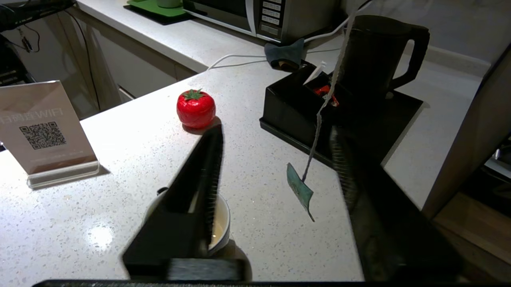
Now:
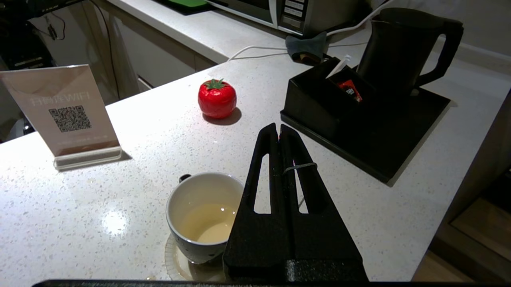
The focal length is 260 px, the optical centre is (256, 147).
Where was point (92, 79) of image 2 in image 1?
[65, 94]
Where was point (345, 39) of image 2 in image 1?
[322, 45]
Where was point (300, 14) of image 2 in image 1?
[277, 22]
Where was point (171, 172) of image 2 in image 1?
[150, 184]
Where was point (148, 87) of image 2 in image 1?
[130, 97]
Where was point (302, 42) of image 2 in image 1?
[280, 49]
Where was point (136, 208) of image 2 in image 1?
[115, 224]
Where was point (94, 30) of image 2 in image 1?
[72, 41]
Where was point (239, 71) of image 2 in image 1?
[218, 80]
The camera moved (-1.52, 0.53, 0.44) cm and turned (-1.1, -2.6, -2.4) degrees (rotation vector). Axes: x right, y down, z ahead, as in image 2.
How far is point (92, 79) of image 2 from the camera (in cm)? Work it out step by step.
Match in image 1: (65, 94)
Lens distortion: small
Corrected for the turn = (65, 94) rotated by (1.1, 2.6, 2.4) degrees = (84, 83)
Shift in x = 84 - 92 = -8 px, too small to triangulate
Depth ≈ 35.8 cm
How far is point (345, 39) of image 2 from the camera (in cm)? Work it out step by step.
Match in image 1: (322, 45)
Lens distortion: small
Corrected for the turn = (322, 45) rotated by (1.1, 2.6, 2.4) degrees = (340, 41)
Shift in x = 340 - 345 = -5 px, too small to triangulate
Depth ≈ 87.1 cm
